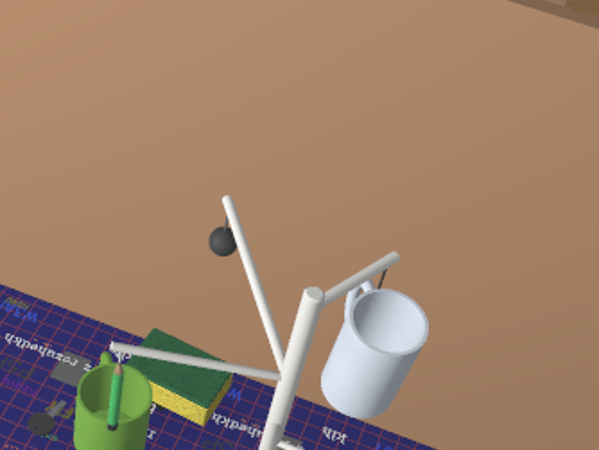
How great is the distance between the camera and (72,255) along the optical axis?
156.2cm

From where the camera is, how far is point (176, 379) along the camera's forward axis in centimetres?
123.3

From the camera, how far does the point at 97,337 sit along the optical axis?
1.302 meters

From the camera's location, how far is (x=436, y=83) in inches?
48.34

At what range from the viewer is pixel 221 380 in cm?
124.3

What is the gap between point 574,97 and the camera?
1.192 meters
